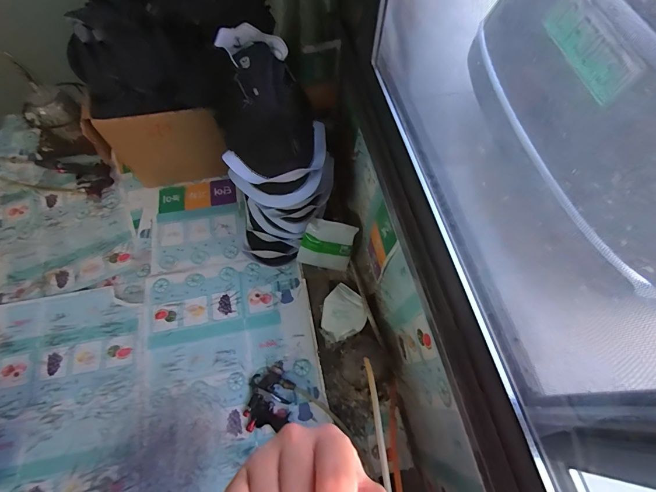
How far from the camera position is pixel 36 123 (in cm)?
101.4

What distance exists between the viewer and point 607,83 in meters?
1.182

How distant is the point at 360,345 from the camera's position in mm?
673

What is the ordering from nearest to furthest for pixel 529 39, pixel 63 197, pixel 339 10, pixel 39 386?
pixel 339 10, pixel 39 386, pixel 63 197, pixel 529 39

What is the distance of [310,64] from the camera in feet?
2.233

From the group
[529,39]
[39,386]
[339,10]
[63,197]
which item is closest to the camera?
[339,10]

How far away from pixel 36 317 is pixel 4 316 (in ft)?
0.245

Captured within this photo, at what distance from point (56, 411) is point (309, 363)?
56.2 centimetres

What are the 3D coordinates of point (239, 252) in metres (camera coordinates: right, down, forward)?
(-0.233, 0.016, 0.892)

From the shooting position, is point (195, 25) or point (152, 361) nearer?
point (195, 25)

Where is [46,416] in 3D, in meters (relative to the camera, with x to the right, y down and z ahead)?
(-0.614, 0.373, 0.736)

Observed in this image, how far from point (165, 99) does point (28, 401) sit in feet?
2.423

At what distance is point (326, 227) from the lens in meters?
0.814

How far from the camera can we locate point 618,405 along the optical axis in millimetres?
282

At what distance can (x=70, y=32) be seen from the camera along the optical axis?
2.385 feet

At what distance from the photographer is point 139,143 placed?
0.882 m

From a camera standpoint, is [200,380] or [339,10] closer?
[339,10]

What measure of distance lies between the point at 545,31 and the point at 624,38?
1.160ft

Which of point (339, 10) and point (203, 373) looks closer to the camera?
point (339, 10)

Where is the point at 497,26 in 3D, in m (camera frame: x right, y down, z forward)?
(0.760, -0.986, 1.515)

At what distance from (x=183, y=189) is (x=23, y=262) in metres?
0.454

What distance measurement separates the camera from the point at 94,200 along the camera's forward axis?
958 mm

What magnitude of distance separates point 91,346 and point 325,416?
0.575 m
